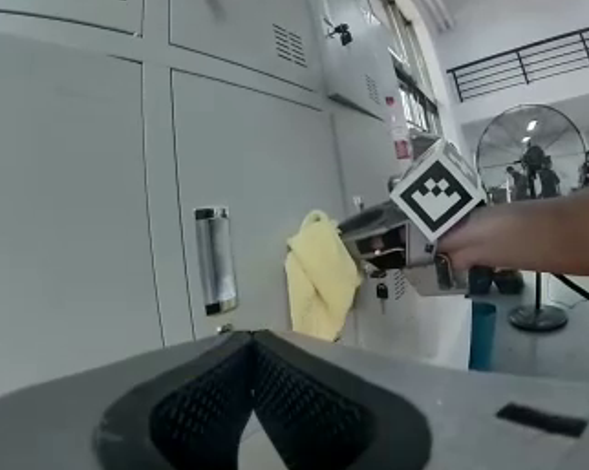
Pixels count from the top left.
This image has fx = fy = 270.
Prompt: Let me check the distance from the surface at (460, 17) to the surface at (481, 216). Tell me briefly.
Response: I get 291 inches.

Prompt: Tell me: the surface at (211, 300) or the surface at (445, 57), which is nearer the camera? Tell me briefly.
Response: The closer one is the surface at (211, 300).

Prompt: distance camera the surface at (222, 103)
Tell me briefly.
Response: Roughly 11 inches from the viewpoint.

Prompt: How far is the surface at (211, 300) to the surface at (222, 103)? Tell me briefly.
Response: Approximately 8 inches.

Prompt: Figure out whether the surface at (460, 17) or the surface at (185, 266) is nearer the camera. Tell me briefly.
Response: Looks like the surface at (185, 266).

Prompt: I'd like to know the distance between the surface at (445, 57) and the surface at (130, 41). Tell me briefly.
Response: roughly 283 inches

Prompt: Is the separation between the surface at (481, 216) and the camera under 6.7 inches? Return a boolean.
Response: False

